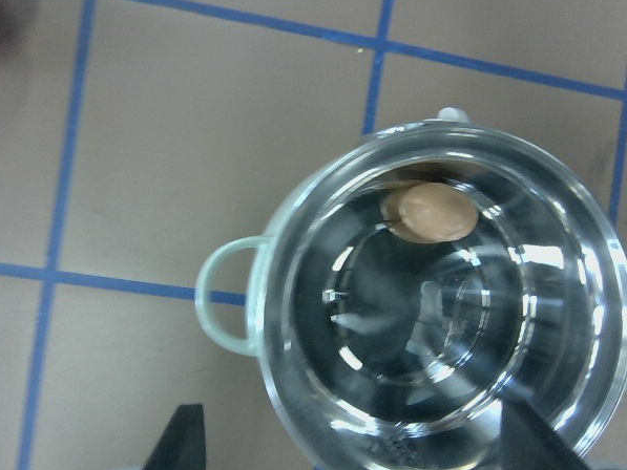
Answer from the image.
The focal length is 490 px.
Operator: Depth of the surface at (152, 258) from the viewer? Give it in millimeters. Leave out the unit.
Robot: 376
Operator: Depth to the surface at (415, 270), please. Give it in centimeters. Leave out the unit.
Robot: 38.2
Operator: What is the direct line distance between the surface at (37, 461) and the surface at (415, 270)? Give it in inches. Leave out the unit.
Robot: 12.6
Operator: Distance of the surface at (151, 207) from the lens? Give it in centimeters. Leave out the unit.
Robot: 37.7
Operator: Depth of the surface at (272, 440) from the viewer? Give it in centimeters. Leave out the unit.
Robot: 38.6
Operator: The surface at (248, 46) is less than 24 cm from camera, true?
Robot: nope
